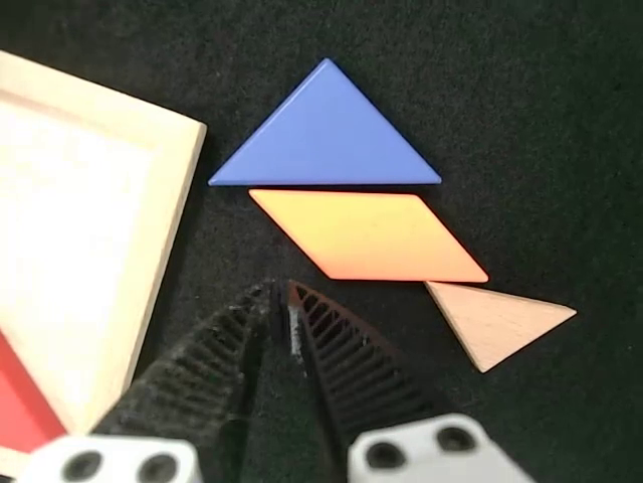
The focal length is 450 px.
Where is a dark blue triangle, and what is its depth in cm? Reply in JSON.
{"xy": [327, 136], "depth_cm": 13.0}
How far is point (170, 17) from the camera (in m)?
0.130
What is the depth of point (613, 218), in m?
0.146
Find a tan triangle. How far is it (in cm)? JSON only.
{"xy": [497, 320], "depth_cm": 14.2}
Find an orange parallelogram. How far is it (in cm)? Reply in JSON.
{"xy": [367, 236], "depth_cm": 13.4}
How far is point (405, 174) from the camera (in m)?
0.133
